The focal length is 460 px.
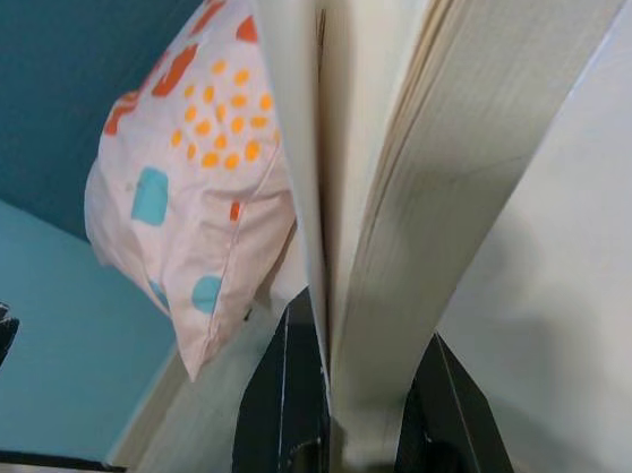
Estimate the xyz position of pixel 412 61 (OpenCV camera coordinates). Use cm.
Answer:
(1.0, -1.9, 5.0)

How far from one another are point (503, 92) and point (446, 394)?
4.5cm

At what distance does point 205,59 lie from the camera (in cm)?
44.4

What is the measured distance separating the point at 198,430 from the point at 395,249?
1045 mm

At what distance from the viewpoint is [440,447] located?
6.5cm

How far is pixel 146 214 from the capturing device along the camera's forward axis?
0.418m

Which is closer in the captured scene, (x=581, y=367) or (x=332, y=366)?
(x=332, y=366)

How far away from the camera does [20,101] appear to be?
0.632 meters

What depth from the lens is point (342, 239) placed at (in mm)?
60

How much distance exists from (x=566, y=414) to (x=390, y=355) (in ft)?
0.732

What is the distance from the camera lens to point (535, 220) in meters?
0.272

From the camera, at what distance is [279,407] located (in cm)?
6.6

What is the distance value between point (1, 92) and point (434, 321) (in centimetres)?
73.5

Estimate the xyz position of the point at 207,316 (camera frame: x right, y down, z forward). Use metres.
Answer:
(-0.091, 0.067, 0.388)

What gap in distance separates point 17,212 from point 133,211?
1.478 ft

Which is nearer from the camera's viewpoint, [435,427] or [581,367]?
[435,427]

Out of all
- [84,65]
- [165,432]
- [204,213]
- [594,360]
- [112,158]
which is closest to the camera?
[594,360]

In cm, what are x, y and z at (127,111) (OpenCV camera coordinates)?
(-21.0, -13.9, 51.2)

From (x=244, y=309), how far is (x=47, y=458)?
0.737 metres

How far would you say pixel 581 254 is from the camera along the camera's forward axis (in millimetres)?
250

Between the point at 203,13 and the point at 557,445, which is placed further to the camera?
the point at 203,13

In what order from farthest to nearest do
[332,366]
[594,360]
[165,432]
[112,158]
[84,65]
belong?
[165,432] > [84,65] > [112,158] > [594,360] > [332,366]

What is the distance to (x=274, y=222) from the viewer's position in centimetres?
41.5
